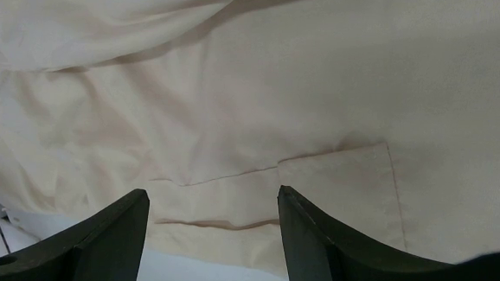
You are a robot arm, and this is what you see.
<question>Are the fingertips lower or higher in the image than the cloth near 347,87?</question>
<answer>Lower.</answer>
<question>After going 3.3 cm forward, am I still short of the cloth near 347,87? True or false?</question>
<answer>True.</answer>
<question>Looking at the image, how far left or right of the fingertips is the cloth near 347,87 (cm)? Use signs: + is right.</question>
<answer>7.0</answer>
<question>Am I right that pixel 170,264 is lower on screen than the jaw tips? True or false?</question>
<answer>True.</answer>
